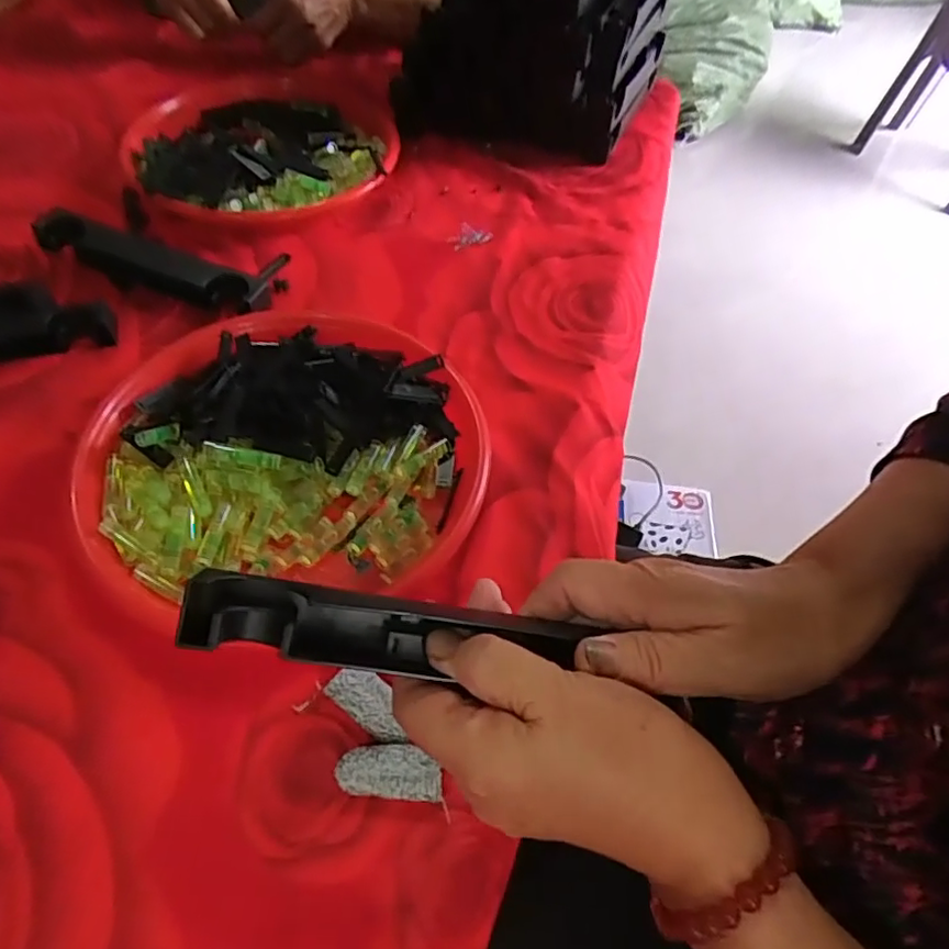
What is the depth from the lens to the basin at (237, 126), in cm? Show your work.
Opposite edges: (130, 181), (388, 117)
Real size parallel to the image plane ≈ 23.8 cm
Apparent size = sqrt((388 - 130)^2 + (181 - 117)^2) = 266 px
Focal length ≈ 650 px
Depth = focal length * real size / apparent size = 650 * 23.8 / 266 = 58.2 cm
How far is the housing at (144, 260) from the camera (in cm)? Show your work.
Opposite edges: (36, 239), (271, 287)
Real size parallel to the image plane ≈ 19.0 cm
Apparent size = sqrt((271 - 36)^2 + (287 - 239)^2) = 240 px
Depth = focal length * real size / apparent size = 650 * 19.0 / 240 = 51.5 cm
